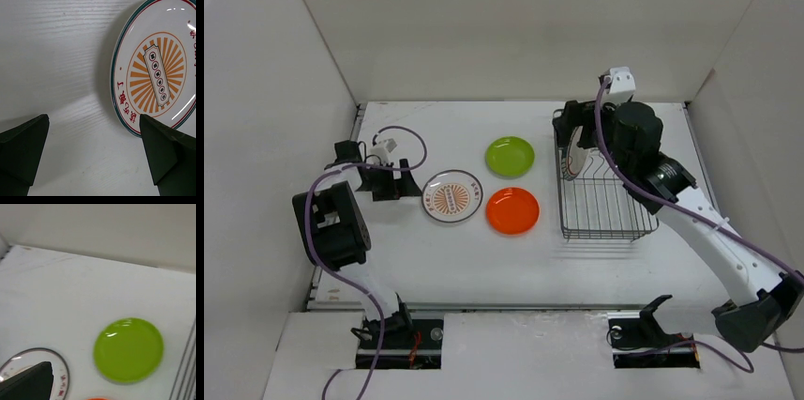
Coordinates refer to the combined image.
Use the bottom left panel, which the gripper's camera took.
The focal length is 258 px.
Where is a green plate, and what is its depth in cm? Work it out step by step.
Location: (128, 349)
Opposite edges: (93, 350), (163, 350)
Size in the image = 163 - 93 = 70 px
Actual size: about 14.9 cm
Depth = focal length * actual size / size in the image = 258 * 14.9 / 70 = 54.9 cm
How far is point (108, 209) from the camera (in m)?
0.574
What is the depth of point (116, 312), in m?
0.613
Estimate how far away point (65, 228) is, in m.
0.675
